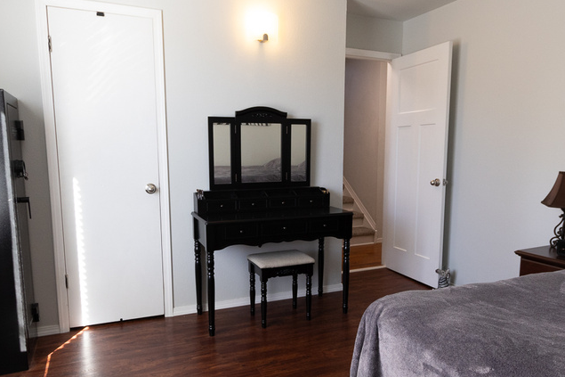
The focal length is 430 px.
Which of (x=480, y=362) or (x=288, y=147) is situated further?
(x=288, y=147)

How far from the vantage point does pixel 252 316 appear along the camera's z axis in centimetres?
319

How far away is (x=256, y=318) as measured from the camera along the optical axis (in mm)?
3178

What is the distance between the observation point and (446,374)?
1.11 meters

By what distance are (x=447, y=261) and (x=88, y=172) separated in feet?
10.0

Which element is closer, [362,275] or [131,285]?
[131,285]

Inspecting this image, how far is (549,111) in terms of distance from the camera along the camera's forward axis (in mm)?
2950

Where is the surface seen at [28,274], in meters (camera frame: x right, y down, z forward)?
(-1.63, 0.56, 2.79)

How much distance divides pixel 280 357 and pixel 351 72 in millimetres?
4154

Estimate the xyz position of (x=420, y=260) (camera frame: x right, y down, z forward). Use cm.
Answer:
(129, 68, 394)

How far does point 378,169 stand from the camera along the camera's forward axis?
546 centimetres

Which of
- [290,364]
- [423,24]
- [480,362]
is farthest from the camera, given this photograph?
[423,24]

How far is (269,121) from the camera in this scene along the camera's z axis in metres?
3.34

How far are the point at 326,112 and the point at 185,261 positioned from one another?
1641 millimetres

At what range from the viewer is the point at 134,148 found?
3.04 metres

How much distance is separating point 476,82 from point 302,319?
2370mm

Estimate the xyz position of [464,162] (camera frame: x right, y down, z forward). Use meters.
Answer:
(1.57, -0.22, 3.68)

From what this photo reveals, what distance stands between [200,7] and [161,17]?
0.29 metres

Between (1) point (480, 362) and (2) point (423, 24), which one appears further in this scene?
(2) point (423, 24)

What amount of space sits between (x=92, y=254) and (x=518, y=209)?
122 inches

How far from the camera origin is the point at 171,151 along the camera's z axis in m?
3.13

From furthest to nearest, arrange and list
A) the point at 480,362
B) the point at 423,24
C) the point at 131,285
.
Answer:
the point at 423,24
the point at 131,285
the point at 480,362

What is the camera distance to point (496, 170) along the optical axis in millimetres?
3366
